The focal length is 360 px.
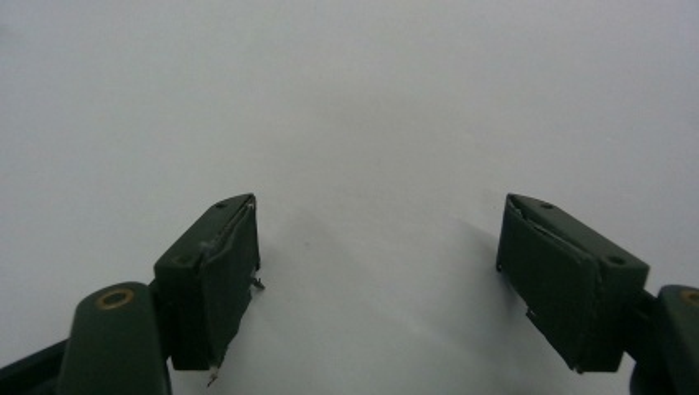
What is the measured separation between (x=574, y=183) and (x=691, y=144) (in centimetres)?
5.4

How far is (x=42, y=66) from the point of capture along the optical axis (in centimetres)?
14.9

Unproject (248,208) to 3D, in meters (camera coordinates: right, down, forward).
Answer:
(-0.024, 0.003, 0.087)

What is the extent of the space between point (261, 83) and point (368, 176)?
6.1cm

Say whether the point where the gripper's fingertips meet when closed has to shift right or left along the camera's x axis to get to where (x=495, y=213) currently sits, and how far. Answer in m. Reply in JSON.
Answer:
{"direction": "right", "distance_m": 0.041}

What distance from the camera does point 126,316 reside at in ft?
0.186

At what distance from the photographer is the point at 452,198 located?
4.90 inches

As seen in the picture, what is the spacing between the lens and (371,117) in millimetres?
139

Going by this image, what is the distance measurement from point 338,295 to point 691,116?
0.516 feet

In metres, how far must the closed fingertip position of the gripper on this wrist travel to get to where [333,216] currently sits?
0.016

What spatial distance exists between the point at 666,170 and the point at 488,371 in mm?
101

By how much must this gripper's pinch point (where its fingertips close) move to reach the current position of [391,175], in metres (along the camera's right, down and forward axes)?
(0.006, -0.014, 0.016)

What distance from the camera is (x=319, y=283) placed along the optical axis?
0.111 meters

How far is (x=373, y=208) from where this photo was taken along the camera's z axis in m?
0.123

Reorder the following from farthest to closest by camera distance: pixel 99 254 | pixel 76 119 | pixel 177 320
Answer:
pixel 76 119 → pixel 99 254 → pixel 177 320

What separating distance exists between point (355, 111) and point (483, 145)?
0.051m

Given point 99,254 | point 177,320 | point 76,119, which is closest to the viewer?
point 177,320

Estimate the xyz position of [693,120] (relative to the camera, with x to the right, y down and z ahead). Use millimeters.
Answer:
(137, -30, 142)

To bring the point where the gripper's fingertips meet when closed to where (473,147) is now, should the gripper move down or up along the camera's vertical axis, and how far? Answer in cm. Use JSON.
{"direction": "up", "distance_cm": 2.5}

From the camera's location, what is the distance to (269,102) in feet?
0.463

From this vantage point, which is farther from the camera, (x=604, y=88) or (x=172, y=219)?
(x=604, y=88)

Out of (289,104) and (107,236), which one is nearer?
(107,236)

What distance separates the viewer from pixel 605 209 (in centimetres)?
12.2

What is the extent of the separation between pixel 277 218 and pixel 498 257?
6.7cm

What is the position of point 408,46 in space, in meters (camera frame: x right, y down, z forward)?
(0.026, -0.066, 0.157)

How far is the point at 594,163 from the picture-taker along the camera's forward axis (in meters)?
0.132

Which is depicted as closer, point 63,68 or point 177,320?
point 177,320
